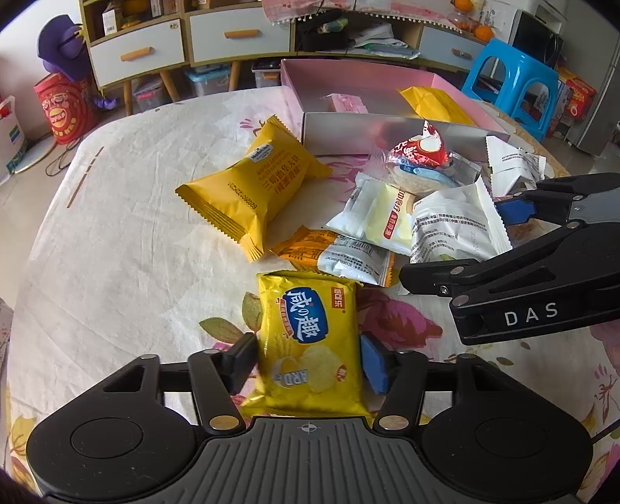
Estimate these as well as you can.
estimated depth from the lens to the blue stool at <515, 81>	71.2 cm
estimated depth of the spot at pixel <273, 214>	19.6 cm
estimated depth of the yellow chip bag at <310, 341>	13.9 cm
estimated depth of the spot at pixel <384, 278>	17.0 cm
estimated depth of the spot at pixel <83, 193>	23.2 cm
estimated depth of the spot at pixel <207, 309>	17.5 cm
